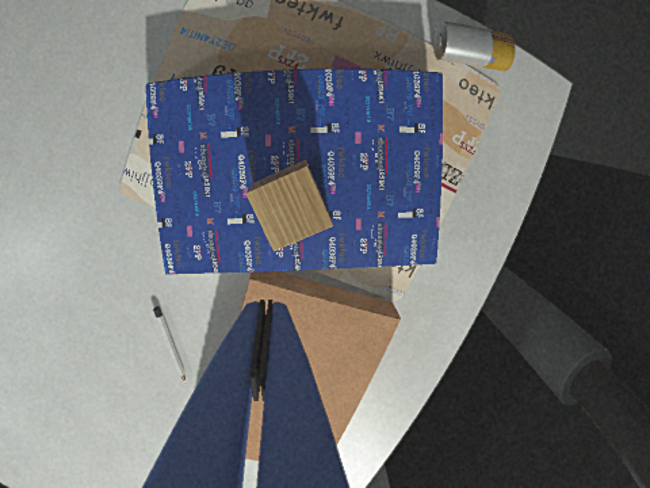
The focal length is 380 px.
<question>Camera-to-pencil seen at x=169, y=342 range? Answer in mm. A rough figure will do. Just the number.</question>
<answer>335</answer>
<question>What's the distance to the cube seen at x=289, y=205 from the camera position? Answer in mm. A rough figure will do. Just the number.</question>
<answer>233</answer>
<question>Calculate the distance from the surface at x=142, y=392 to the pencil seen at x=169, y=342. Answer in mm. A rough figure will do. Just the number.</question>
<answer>89</answer>
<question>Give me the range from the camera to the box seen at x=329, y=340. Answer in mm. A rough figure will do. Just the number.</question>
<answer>315</answer>
